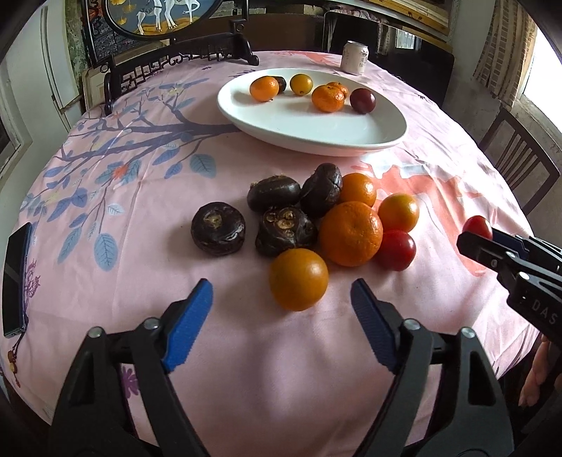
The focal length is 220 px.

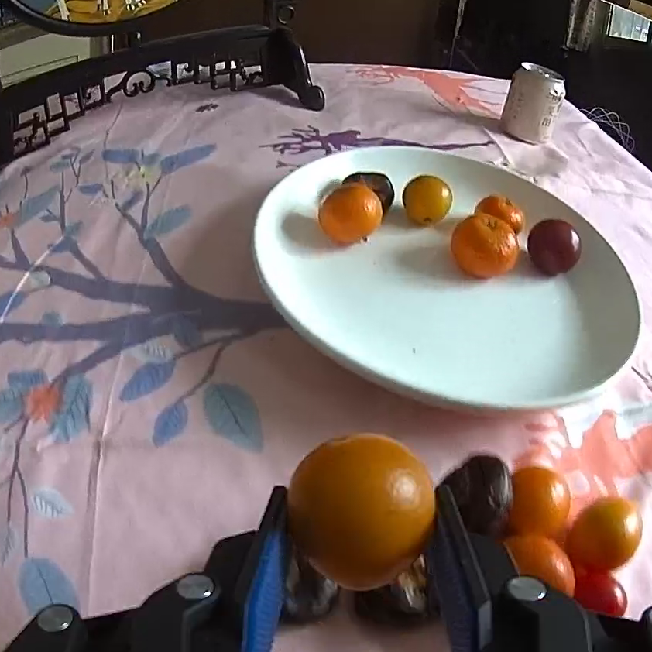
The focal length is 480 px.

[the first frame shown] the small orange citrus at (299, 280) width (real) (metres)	0.035
